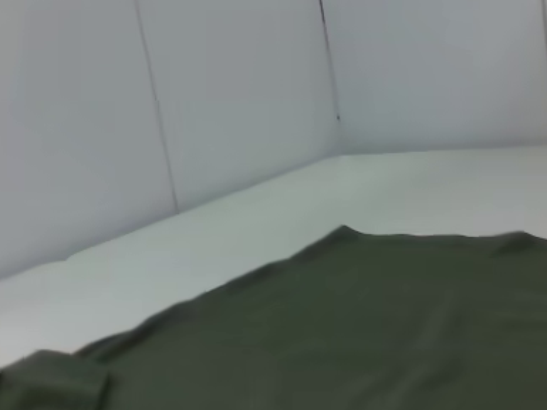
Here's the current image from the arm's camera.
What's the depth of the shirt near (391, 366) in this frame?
About 58cm
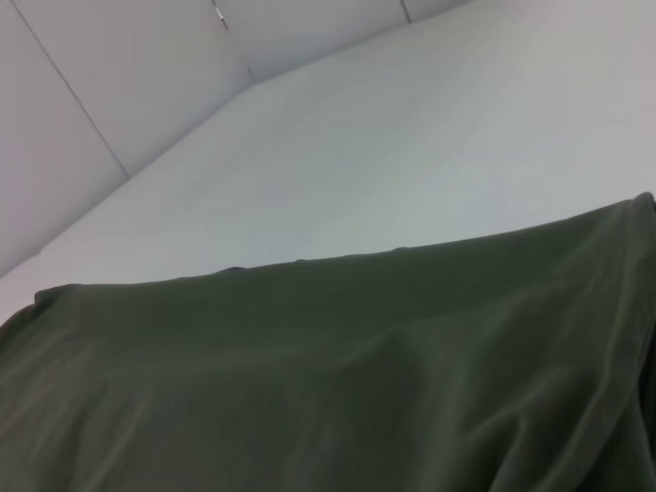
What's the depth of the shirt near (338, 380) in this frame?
About 32cm
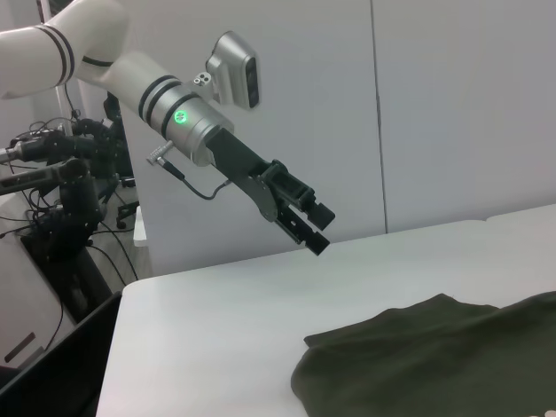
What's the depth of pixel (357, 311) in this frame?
About 64cm
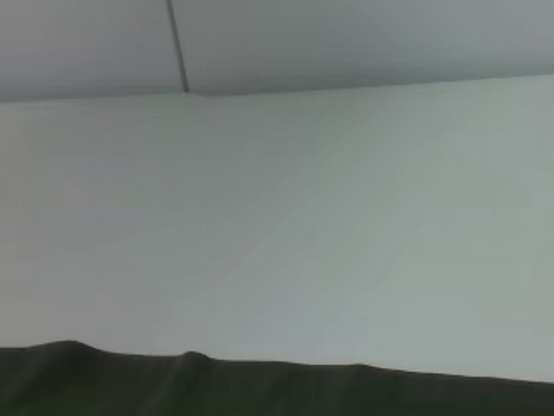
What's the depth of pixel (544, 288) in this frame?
About 51cm
